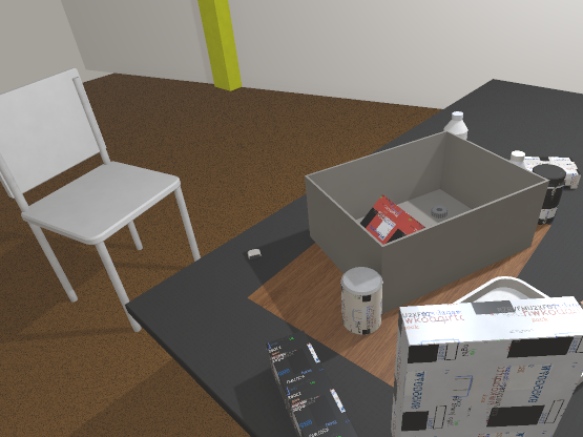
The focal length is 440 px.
between the can @ (361, 299) and the box @ (313, 406) which is further from camera
can
The surface at (422, 203) or the surface at (334, 294): which one is nearer the camera?
surface at (334, 294)
Does the surface at (221, 161) lie beyond 1000 mm of the camera? Reply YES or NO.
YES
Give me the depth of the surface at (402, 165). Use millimeters. A rough figure will do. Digits only.
1099
Less than 300 mm from the camera: is that where the surface at (359, 306) is? Reply YES or NO.
NO
How far is the surface at (422, 203) away from the surface at (359, 306)? Use millimeters. A rough figure will do. Digits only.
479
Which object, the surface at (473, 118) or the surface at (136, 270), has more distance to the camera?
surface at (136, 270)
